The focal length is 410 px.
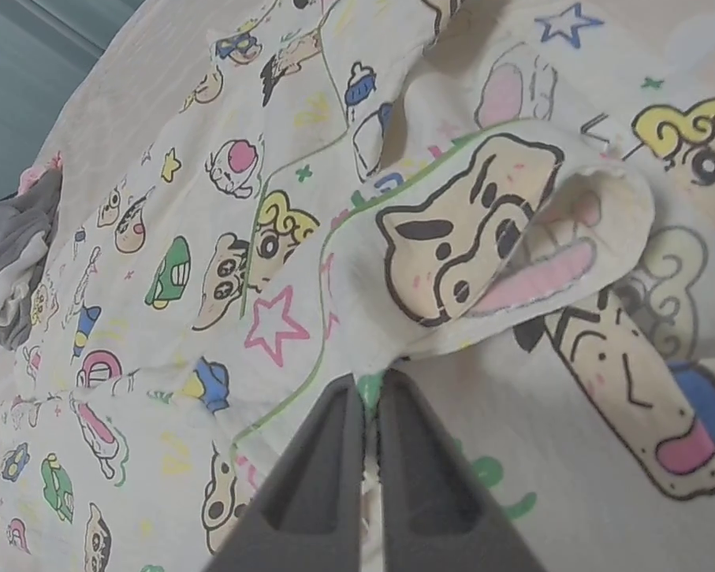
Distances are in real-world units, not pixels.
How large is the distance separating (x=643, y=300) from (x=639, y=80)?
0.219 ft

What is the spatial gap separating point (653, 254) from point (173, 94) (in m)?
0.420

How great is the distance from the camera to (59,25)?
1114mm

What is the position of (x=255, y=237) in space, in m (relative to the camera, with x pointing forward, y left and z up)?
(0.164, 0.041, 0.019)

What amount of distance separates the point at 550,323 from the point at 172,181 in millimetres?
250

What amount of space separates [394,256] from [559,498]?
0.068 metres

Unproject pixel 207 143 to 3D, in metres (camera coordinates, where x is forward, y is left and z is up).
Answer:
(0.252, 0.101, 0.091)

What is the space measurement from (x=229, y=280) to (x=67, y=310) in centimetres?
24.9

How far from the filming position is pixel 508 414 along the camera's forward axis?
9.9 centimetres

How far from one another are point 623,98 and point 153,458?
0.238m

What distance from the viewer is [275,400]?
0.125 m

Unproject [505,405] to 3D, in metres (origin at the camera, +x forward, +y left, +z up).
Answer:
(0.100, -0.036, -0.030)

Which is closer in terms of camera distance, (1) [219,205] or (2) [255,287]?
(2) [255,287]

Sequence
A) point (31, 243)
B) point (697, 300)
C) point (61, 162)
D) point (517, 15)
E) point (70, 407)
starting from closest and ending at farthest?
point (697, 300)
point (517, 15)
point (70, 407)
point (31, 243)
point (61, 162)

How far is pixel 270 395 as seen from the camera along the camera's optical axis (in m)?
0.124

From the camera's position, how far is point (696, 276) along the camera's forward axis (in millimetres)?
83

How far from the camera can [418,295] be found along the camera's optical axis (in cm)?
10.0

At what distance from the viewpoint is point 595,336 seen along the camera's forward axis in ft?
0.294

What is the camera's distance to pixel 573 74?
0.368ft

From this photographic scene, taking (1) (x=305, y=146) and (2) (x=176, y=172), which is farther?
(2) (x=176, y=172)

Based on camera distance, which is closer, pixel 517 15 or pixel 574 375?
pixel 574 375

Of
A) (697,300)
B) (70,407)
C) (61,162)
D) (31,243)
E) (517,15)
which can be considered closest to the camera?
(697,300)

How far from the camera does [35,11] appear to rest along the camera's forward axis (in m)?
1.029
